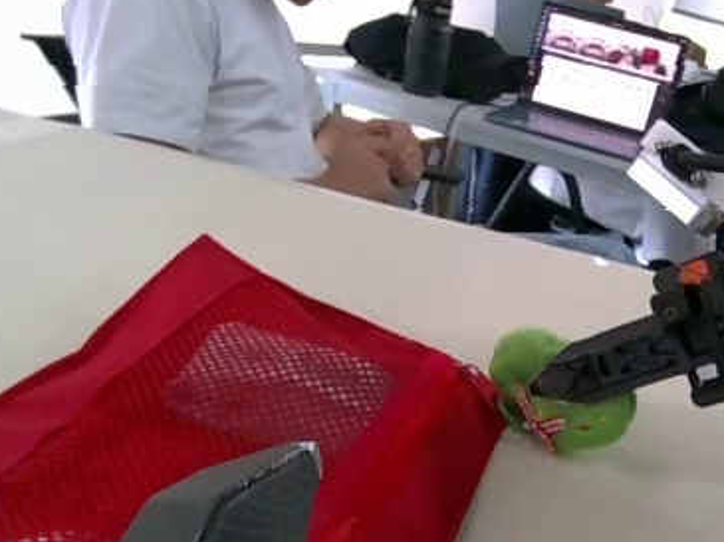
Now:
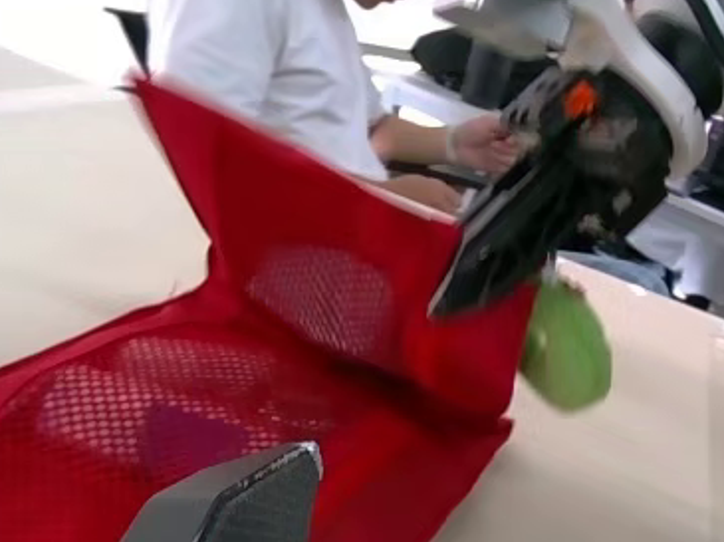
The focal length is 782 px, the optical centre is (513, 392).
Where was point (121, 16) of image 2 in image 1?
[40, 41]
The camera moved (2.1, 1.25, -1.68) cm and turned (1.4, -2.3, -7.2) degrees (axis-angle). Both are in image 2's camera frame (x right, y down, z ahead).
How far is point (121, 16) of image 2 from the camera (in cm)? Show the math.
In image 1: (40, 41)
Lens distortion: too large to triangulate
Depth by eye ~ 88.2 cm
